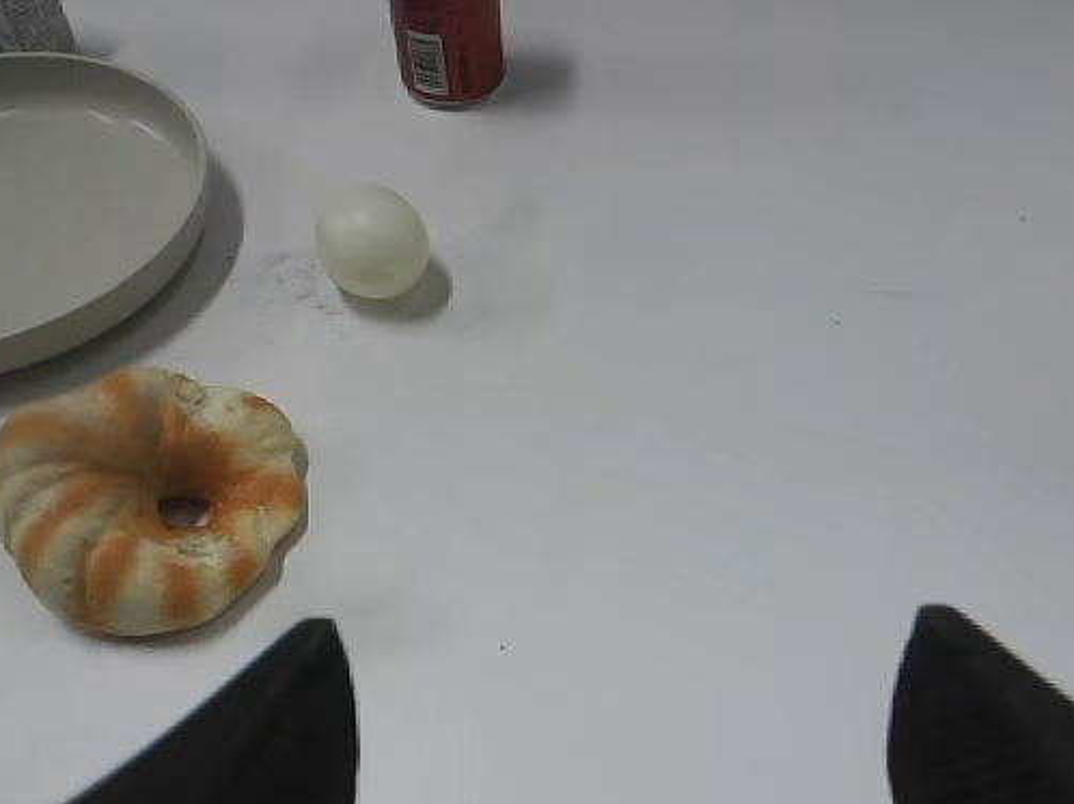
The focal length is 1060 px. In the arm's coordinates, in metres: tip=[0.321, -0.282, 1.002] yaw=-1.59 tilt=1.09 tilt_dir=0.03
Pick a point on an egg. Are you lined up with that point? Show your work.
Egg: pixel (372, 240)
Where the gripper would land if lowered vertically: below the image
Error right in the image ≈ -0.118 m
Error up in the image ≈ 0.299 m
Image right, in the arm's axes = (cos(yaw), sin(yaw)) = (cos(-1.59), sin(-1.59)) = (-0.019, -1.000)
Image up, in the arm's axes = (-sin(yaw), cos(yaw)) = (1.000, -0.019)
Move = error right · image right + error up · image up = -0.118 · (-0.019, -1.000) + 0.299 · (1.000, -0.019) = (0.301, 0.112) m
New position = tip + move = (0.321, -0.282) + (0.301, 0.112) = (0.622, -0.170) m
Length of the move = √(0.301² + 0.112²) = 0.321 m
Lined up (within 0.02 m)? 0.321 ≥ 0.02, so no
